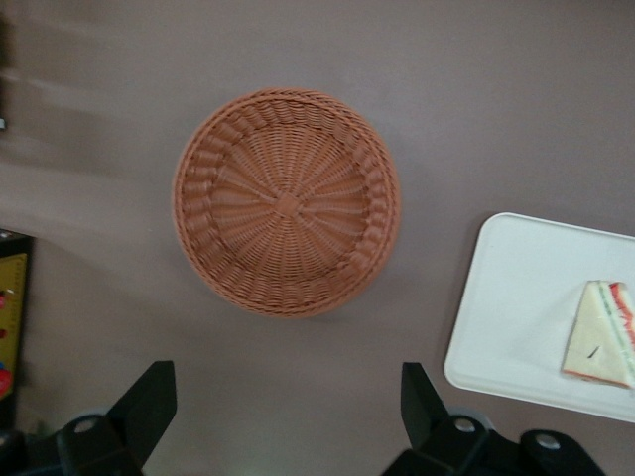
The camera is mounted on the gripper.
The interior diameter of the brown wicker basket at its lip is 274 mm.
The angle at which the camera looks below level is 81 deg.
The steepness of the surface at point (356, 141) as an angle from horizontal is 65 deg.
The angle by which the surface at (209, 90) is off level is 0 deg.
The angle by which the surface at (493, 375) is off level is 0 deg.
